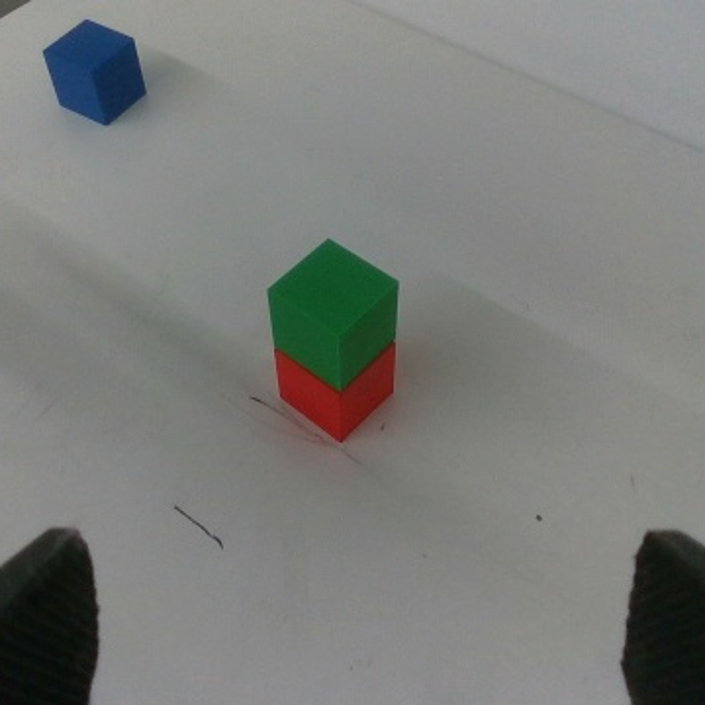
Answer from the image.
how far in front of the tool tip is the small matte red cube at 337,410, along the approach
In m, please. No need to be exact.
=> 0.36 metres
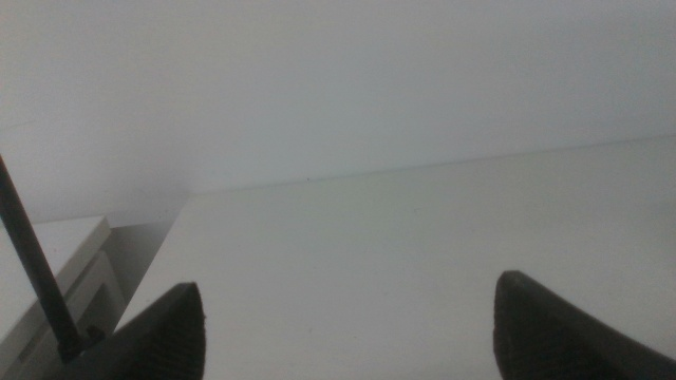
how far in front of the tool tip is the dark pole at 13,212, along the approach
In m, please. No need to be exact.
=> 0.29 metres
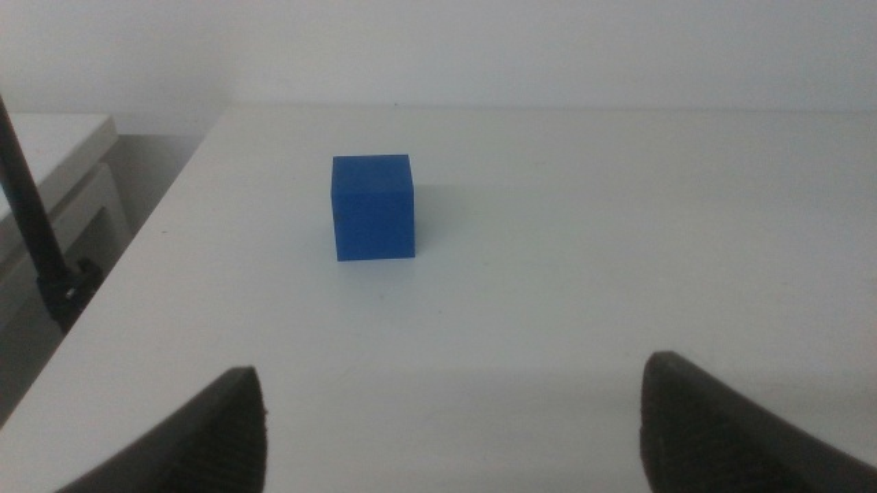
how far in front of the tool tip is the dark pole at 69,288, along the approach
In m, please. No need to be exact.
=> 0.31 metres
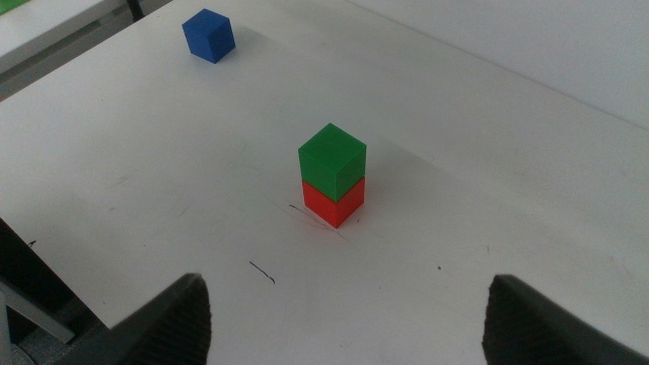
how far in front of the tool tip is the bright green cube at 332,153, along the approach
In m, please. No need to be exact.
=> 0.33 metres
